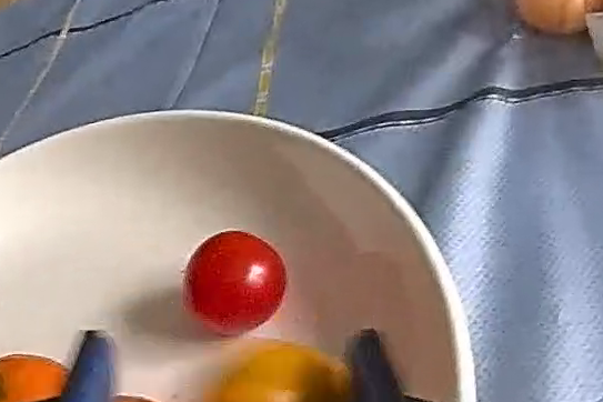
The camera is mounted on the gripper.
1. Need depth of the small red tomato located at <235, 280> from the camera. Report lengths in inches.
7.7 inches.
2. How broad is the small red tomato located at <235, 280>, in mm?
30 millimeters.
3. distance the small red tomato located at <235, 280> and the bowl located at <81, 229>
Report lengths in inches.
3.7 inches.
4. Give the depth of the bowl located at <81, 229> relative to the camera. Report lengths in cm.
26.8 centimeters.
